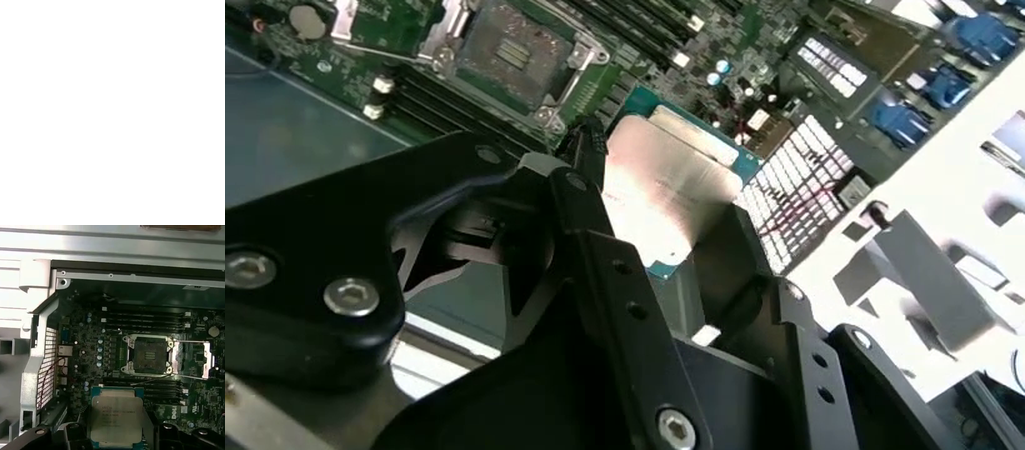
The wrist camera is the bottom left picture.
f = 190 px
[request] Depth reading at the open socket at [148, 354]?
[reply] about 34.0 centimeters
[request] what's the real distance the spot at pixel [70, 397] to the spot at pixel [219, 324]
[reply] about 30.5 centimeters
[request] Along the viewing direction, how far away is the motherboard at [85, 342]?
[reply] about 33.9 centimeters
